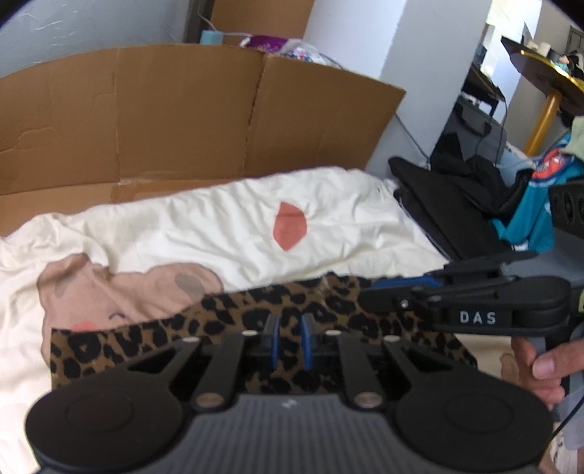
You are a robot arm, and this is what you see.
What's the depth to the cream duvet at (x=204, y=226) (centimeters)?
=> Approximately 30.3 cm.
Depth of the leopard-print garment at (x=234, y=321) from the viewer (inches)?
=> 7.6 in or so.
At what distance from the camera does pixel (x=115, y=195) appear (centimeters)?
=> It's about 34.3 cm away.
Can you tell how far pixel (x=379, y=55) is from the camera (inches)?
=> Maybe 14.0 in.
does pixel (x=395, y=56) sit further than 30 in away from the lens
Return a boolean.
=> False
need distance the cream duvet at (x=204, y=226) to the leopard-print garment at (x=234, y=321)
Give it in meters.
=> I get 0.150 m.
